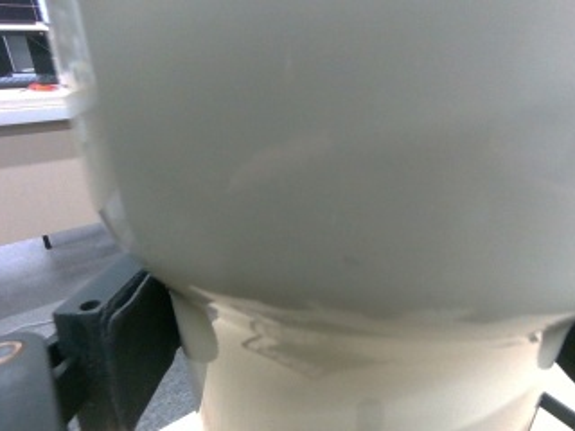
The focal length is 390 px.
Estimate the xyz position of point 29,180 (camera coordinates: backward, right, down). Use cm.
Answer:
(-123.0, -76.3, -10.4)

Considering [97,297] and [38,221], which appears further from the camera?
[38,221]

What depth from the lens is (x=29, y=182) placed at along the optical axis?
1233 millimetres

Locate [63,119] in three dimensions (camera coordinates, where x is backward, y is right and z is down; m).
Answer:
(-1.198, -0.649, -0.281)

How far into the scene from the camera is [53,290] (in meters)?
1.587

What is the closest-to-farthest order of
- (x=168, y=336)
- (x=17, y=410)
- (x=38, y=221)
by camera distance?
(x=17, y=410) → (x=168, y=336) → (x=38, y=221)

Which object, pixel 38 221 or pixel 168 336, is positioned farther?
pixel 38 221

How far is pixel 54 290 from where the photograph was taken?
5.207ft

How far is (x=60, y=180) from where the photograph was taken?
4.170 ft

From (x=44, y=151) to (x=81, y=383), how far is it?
1352 mm

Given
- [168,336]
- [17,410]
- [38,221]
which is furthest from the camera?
[38,221]

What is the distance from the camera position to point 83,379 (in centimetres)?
6.9

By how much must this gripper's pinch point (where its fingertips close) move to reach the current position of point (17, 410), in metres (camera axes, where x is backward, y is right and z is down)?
(0.059, -0.055, 0.018)

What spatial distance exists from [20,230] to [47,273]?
487mm

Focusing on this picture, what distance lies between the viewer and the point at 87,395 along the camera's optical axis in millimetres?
70

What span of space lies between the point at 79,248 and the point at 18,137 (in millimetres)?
805

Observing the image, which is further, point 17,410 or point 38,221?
point 38,221

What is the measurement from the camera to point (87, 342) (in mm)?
67

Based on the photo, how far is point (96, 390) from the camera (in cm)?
7.0

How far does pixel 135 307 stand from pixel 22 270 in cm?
196.1

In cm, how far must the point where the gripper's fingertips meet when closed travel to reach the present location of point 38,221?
141.8

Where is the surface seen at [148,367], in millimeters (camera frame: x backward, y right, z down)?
(-79, -27, 30)

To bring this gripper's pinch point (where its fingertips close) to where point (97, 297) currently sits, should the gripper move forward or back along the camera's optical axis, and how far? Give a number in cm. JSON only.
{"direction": "back", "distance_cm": 4.0}

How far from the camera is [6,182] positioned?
1201mm
